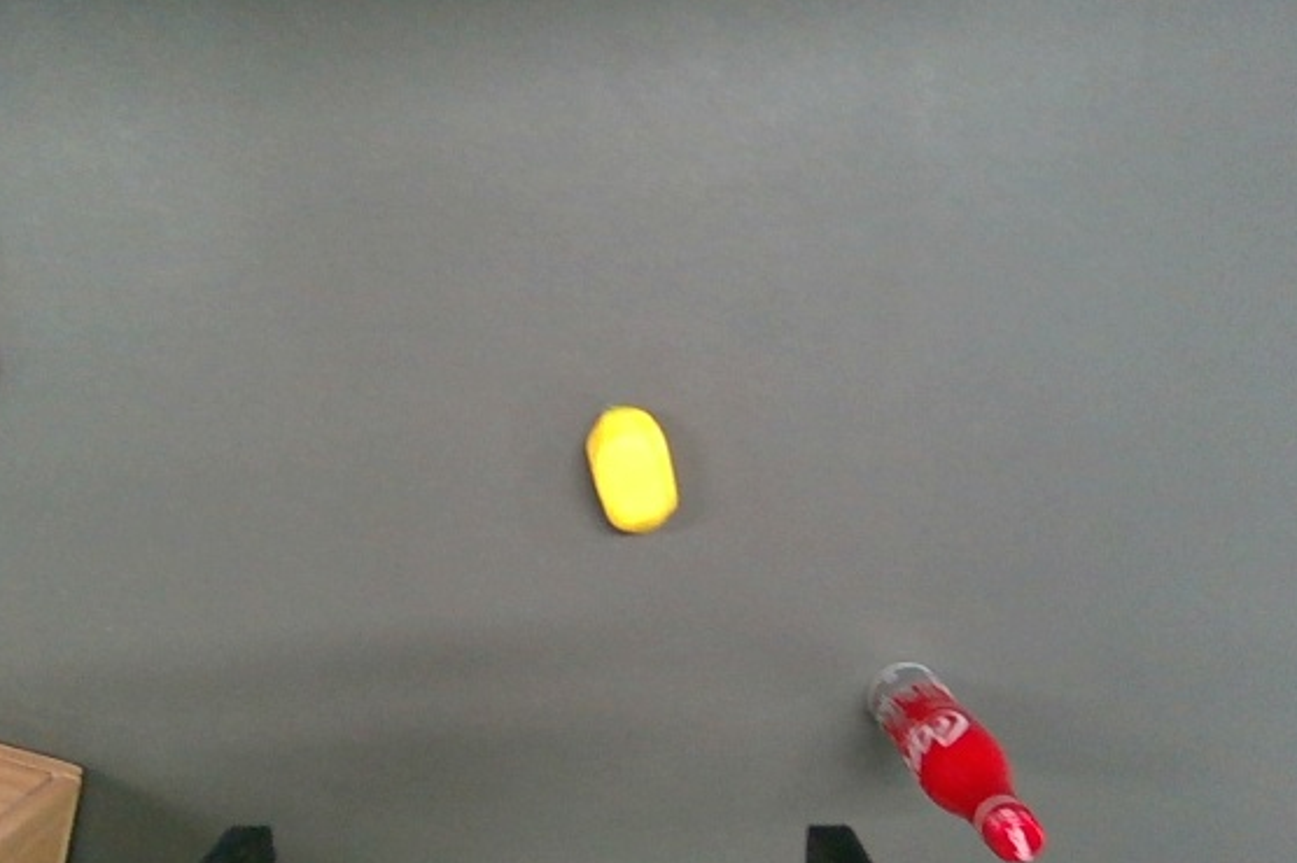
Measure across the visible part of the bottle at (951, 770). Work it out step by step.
Actual span ≈ 5.2 cm
Edges: (927, 794), (991, 732)
Apparent span = √((991 − 927)² + (794 − 732)²) = 89 px
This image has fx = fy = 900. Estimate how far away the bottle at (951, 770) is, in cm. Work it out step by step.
Distance from the camera = focal length × actual span ÷ apparent span = 900 × 5.2 ÷ 89 = 52.6 cm
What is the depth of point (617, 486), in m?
0.560
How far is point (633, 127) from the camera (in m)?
0.551
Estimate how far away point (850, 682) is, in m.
0.632
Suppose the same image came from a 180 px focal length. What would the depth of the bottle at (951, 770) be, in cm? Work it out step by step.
Distance from the camera = focal length × actual span ÷ apparent span = 180 × 5.2 ÷ 89 = 10.5 cm
